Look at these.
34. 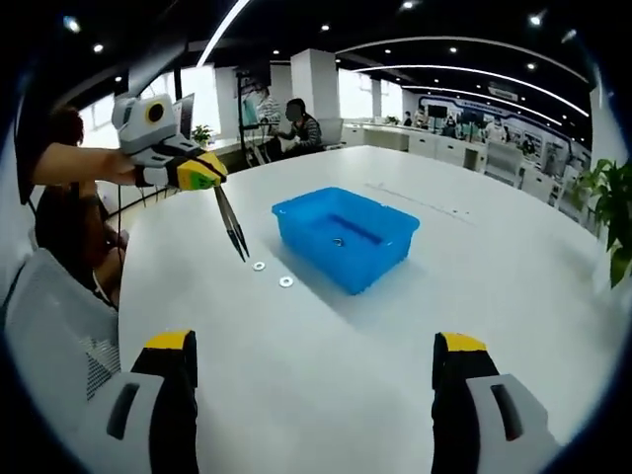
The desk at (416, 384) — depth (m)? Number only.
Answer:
0.12
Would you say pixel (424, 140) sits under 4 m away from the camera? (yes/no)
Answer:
Yes.
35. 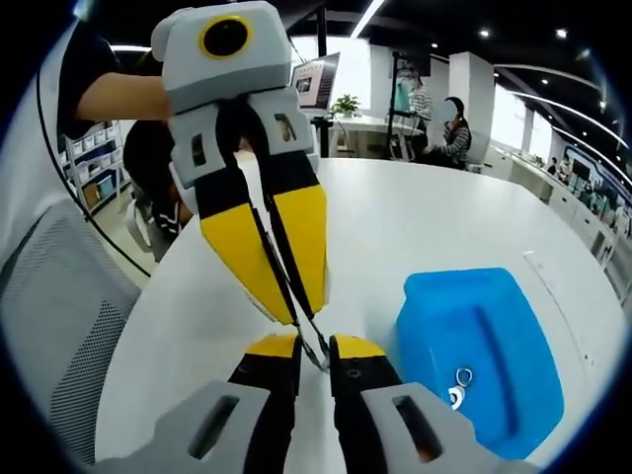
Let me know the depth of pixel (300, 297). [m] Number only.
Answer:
0.07
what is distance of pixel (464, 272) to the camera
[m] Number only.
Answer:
0.14
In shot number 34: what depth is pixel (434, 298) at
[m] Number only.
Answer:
0.20
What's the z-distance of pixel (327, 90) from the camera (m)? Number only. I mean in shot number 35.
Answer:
0.55
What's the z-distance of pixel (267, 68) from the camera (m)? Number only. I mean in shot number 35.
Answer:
0.09
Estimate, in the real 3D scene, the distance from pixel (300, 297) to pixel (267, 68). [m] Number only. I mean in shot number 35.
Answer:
0.12
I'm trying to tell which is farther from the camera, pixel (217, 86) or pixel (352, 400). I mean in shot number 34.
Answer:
pixel (217, 86)
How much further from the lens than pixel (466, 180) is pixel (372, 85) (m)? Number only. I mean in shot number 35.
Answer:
2.68
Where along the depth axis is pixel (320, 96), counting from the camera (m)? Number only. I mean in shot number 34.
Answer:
3.52
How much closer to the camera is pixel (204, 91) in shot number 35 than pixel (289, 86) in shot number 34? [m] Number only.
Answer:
3.76
